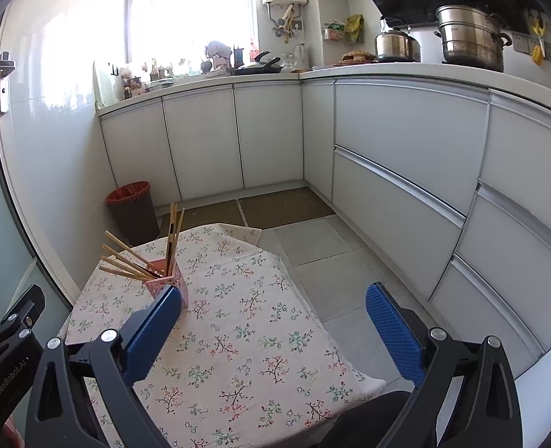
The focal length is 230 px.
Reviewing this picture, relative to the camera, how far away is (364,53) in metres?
1.030

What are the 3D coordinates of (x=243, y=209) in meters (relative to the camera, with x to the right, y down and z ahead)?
(-0.192, -0.087, 1.375)

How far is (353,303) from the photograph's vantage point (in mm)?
760

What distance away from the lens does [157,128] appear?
1081mm

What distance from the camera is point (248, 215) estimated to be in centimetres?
131.6

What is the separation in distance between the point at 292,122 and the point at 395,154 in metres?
0.796

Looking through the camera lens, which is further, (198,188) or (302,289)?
(198,188)

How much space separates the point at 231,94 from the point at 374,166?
857 millimetres

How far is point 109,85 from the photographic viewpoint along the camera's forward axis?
976 mm

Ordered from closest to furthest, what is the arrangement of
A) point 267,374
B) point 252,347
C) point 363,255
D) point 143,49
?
point 267,374 → point 252,347 → point 363,255 → point 143,49

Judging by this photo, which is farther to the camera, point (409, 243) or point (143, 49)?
point (143, 49)

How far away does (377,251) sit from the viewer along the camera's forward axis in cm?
93.9

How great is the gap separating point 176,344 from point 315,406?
29.0 centimetres

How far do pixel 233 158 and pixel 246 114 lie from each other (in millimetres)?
274

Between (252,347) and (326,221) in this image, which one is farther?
(326,221)

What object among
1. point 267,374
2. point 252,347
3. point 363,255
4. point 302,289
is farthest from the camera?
point 363,255

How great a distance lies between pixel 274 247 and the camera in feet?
3.485

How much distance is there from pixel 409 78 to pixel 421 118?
127mm

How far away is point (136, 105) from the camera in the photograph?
0.968 m

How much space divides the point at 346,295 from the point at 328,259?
21.0 cm

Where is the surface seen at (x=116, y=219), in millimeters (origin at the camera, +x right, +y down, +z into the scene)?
(-861, -25, 1034)

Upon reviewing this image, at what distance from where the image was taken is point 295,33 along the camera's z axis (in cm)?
139.1

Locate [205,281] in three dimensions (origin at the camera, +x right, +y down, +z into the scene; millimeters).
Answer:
(-176, 143, 546)
